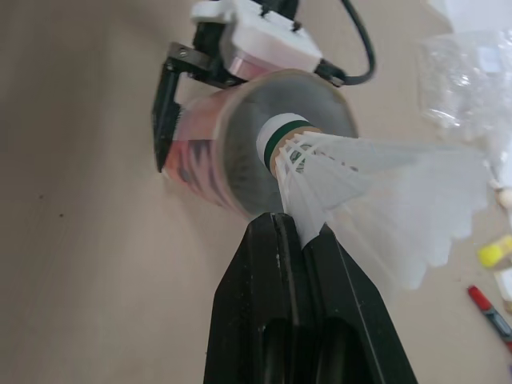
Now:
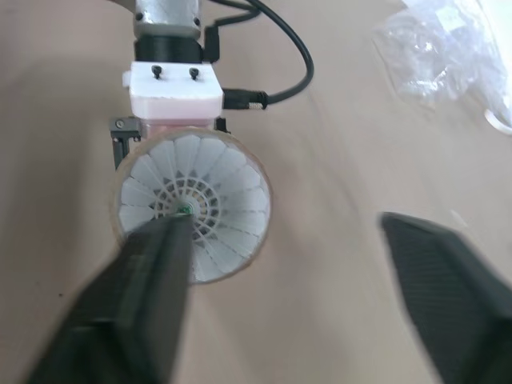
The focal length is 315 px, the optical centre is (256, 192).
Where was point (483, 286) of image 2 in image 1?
on the gripper
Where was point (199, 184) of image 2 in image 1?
moved
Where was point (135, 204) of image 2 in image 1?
moved
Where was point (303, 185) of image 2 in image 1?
hidden
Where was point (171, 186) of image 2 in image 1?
moved
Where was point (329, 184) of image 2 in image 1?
hidden
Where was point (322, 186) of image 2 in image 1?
hidden
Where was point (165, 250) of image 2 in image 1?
on the gripper
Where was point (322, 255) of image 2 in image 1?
hidden
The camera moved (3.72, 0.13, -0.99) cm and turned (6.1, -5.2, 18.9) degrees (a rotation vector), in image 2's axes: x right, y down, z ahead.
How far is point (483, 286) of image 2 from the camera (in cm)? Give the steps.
Match in image 1: it moves with the camera, so can't triangulate
Estimated depth ~ 6.2 cm
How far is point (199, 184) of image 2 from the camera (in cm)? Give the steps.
Match in image 1: it moved, so can't triangulate
Estimated depth ~ 14.8 cm
